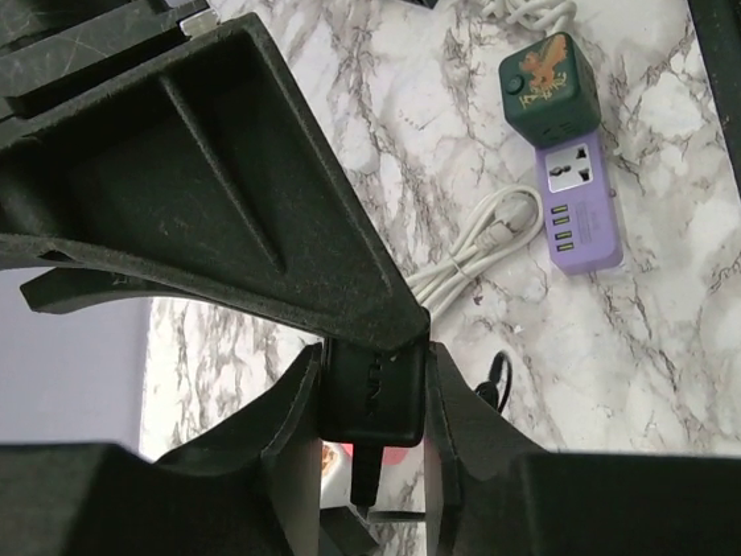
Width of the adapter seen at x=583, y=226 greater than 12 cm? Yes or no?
No
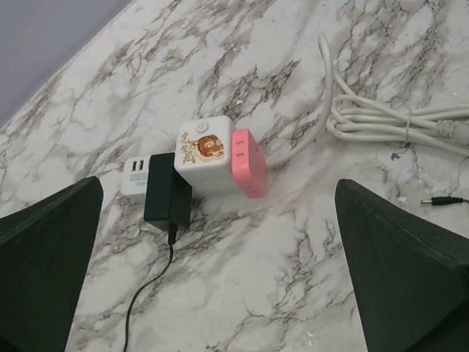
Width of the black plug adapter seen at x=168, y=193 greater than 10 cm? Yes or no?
No
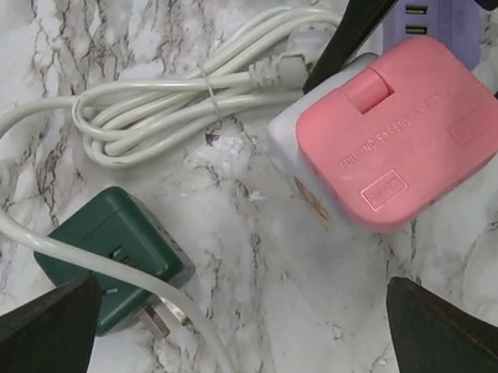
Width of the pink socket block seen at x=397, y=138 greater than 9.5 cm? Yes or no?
No
